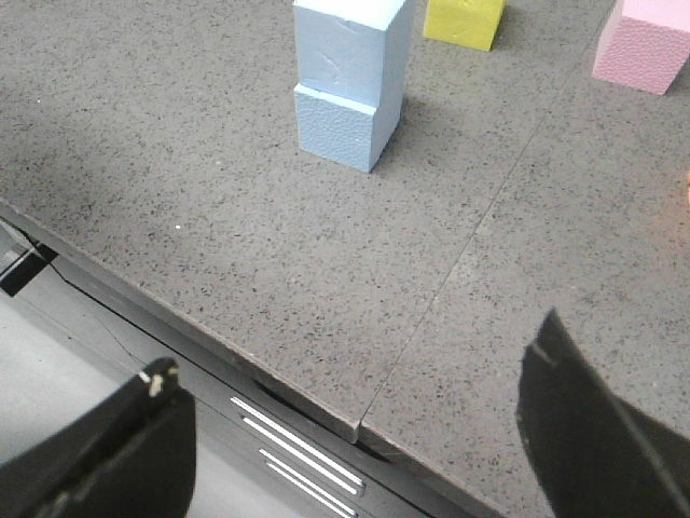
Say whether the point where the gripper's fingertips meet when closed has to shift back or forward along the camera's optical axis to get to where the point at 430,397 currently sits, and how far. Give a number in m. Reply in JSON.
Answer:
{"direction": "forward", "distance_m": 0.193}

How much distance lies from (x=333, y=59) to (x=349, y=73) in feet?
0.044

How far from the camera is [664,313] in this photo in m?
0.340

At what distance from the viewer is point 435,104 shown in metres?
0.444

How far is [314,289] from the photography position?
34.7cm

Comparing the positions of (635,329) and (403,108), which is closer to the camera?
(635,329)

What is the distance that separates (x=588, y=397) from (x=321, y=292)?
0.859 ft

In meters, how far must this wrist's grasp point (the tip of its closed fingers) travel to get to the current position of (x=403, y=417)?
0.200

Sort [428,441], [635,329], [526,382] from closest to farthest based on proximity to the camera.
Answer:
[526,382] < [428,441] < [635,329]

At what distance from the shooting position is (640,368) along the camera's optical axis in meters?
0.320

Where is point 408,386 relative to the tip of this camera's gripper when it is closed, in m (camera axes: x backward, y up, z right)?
(-0.196, -0.051, 0.036)

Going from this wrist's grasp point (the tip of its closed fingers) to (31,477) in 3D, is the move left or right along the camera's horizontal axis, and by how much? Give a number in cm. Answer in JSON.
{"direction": "left", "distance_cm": 4.4}

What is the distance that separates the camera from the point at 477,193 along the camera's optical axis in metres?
0.392

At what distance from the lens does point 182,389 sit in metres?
0.110

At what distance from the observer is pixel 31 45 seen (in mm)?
477

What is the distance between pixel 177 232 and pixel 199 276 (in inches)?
1.61

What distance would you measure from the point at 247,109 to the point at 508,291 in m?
0.251

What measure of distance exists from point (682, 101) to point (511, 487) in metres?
0.355

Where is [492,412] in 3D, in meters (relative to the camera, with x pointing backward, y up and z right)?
(-0.305, -0.095, 0.086)

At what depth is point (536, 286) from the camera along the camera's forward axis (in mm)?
350

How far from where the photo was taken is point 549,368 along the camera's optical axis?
101 mm

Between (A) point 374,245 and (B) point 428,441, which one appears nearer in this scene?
(B) point 428,441

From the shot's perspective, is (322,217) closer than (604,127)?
Yes

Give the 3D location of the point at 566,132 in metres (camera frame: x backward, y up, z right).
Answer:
(-0.427, 0.091, 0.179)

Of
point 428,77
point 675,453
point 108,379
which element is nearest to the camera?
point 675,453

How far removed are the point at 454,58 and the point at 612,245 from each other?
0.707ft

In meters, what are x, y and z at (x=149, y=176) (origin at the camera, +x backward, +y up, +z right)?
(-0.398, 0.052, -0.144)
